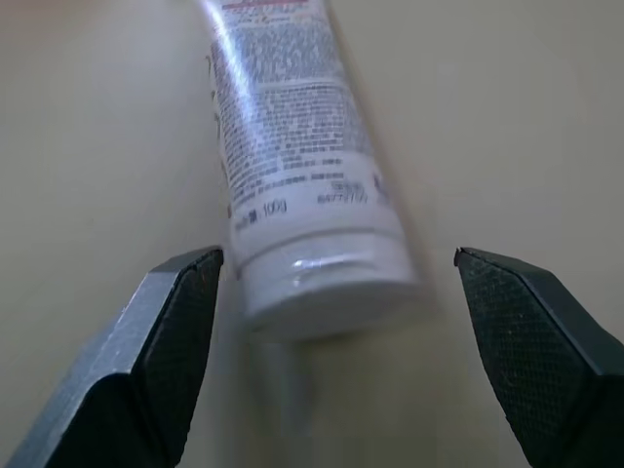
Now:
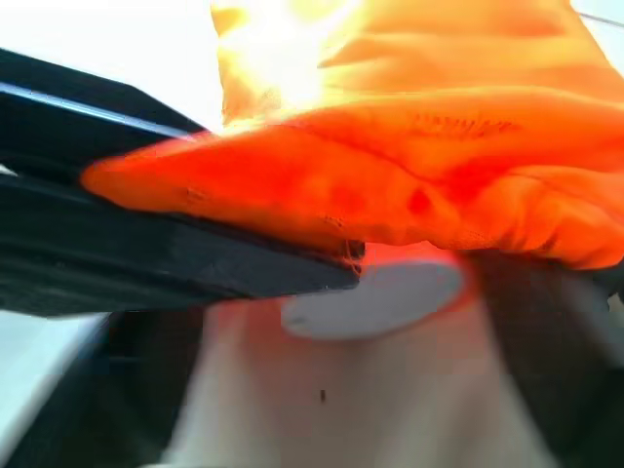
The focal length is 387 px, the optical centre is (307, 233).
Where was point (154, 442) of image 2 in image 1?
on the gripper
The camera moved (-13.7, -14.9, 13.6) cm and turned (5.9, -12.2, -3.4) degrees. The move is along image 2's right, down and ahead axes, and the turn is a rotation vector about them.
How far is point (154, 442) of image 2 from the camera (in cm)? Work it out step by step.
Match in image 1: it moves with the camera, so can't triangulate
Depth by eye ≈ 6.3 cm
